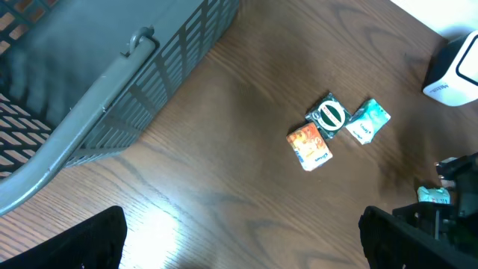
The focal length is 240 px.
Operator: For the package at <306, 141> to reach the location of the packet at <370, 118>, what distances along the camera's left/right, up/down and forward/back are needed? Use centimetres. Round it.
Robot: Right: 13 centimeters; up: 4 centimeters; forward: 2 centimeters
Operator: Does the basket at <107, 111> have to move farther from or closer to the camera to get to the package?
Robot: Farther
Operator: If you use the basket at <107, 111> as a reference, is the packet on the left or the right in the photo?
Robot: Right
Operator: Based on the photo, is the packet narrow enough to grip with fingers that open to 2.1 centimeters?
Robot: Nope
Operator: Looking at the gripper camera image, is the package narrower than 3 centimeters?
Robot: Nope
